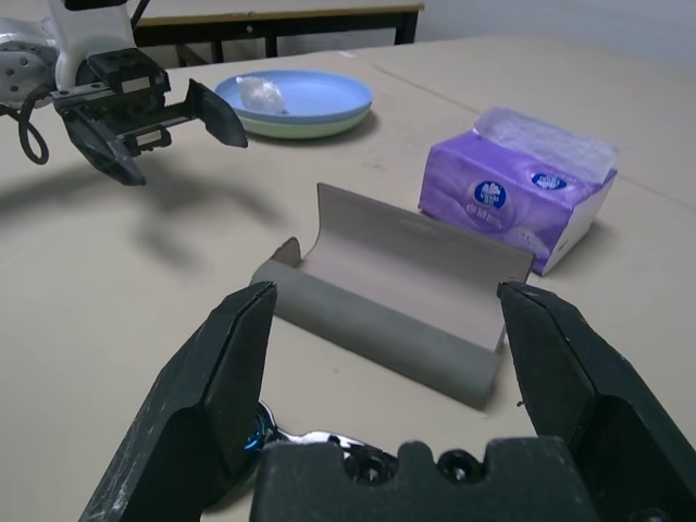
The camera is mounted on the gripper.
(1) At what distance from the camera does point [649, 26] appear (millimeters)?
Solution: 1062
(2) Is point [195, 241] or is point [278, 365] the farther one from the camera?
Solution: point [195, 241]
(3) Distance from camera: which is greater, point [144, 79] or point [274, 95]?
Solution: point [274, 95]
